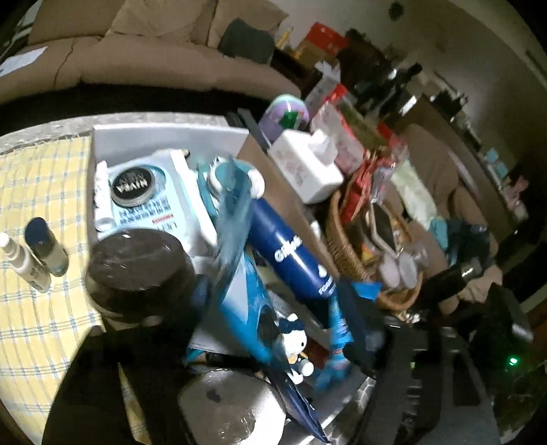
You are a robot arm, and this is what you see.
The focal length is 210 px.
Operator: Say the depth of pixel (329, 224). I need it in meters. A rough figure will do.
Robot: Around 0.42 m.
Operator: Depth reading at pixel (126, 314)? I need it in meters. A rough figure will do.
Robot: Around 0.09 m.
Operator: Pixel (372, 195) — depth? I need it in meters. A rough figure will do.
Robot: Around 0.49 m.
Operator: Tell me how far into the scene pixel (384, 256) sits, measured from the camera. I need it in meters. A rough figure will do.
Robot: Around 0.40 m.
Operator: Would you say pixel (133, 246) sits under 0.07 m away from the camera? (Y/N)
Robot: N.
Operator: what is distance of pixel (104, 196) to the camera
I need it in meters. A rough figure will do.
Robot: Around 0.18 m.
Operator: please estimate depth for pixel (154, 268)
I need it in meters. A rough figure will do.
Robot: Around 0.11 m.
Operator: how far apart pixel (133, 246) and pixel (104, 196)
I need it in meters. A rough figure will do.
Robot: Around 0.12 m.
